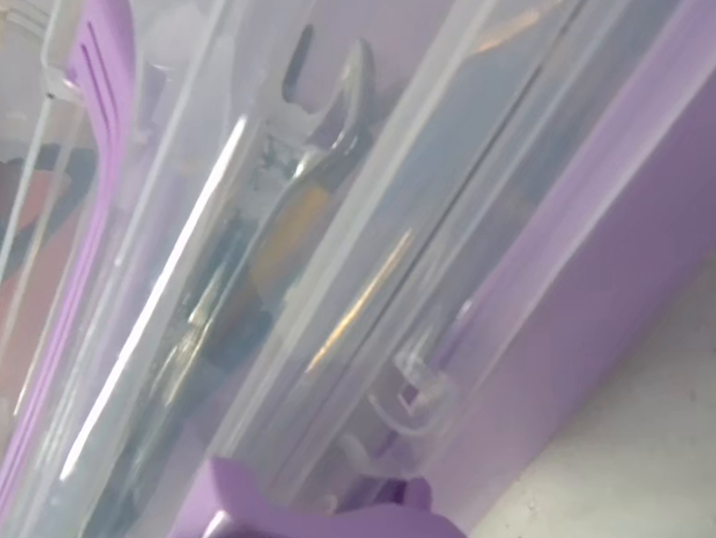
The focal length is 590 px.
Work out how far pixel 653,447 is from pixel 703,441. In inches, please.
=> about 0.4 in
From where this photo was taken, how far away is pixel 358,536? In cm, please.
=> about 9.0 cm
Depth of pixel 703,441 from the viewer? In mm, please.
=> about 145 mm
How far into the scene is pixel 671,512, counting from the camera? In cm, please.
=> about 14.7 cm
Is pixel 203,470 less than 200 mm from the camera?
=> yes
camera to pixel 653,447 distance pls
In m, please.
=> about 0.152 m
